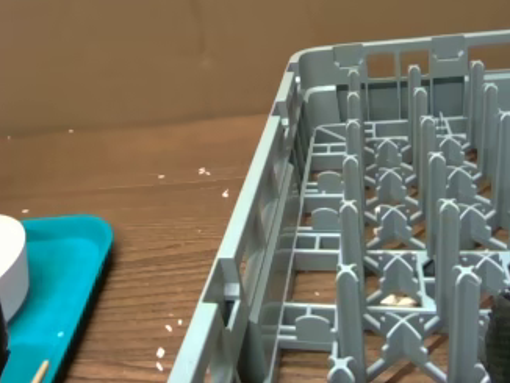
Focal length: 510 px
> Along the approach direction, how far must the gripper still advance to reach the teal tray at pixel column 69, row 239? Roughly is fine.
30 centimetres
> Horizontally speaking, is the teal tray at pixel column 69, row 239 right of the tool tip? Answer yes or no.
no
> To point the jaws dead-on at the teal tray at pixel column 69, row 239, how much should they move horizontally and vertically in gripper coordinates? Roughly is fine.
16 centimetres to the left / 21 centimetres down
